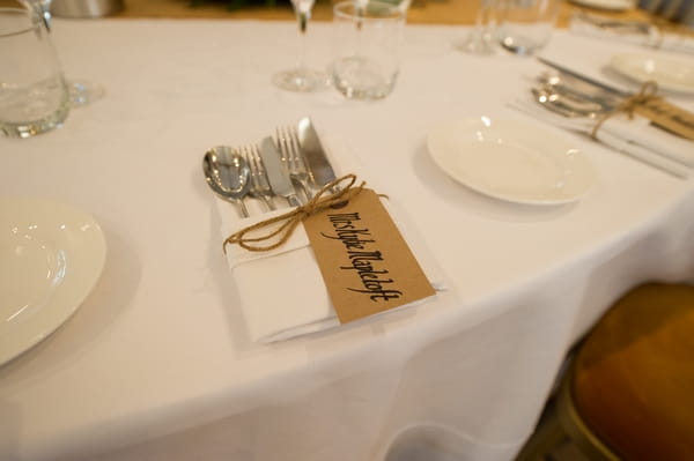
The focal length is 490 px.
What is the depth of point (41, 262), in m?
0.309
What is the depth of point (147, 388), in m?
0.277
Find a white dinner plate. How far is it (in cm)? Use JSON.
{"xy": [511, 161], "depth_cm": 46.4}
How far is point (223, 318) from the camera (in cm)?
31.5
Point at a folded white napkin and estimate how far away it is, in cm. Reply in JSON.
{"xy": [293, 277], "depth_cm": 31.4}
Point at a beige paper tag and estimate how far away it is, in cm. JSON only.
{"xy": [364, 259], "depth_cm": 32.2}
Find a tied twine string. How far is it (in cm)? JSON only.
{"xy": [294, 216], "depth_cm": 34.2}
